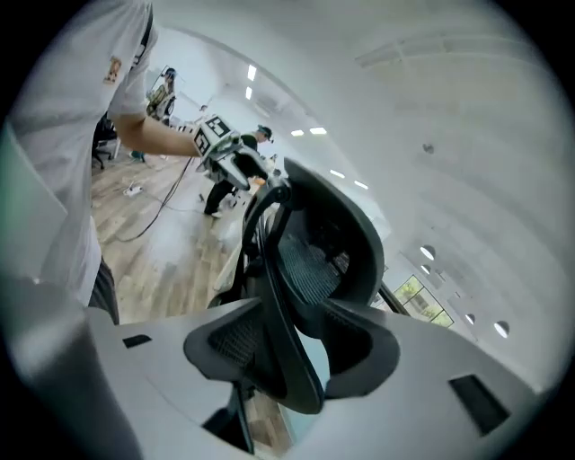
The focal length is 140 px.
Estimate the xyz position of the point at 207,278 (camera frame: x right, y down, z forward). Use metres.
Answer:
(-0.925, 0.547, 1.372)

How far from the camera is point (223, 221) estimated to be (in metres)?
2.38

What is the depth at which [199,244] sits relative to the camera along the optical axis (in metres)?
1.65

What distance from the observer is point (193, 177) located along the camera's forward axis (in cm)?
290.5

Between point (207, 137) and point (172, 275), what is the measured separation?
1.46 m

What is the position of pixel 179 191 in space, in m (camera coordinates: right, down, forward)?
(-2.111, -0.750, 2.141)

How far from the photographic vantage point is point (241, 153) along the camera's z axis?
322mm

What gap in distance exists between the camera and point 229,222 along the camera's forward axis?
93.00 inches

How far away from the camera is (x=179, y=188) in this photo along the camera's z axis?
2215 mm

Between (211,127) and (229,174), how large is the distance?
138mm

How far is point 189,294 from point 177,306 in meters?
0.18

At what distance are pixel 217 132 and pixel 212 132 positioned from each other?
1.3 cm

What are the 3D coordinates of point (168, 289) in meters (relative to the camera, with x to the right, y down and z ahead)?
(-1.133, 0.560, 0.964)

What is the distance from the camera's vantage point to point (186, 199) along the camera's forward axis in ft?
7.01

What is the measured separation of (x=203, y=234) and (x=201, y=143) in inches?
74.60

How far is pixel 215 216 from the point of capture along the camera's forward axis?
2.32 metres

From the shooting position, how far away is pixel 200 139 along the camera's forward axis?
27.7cm
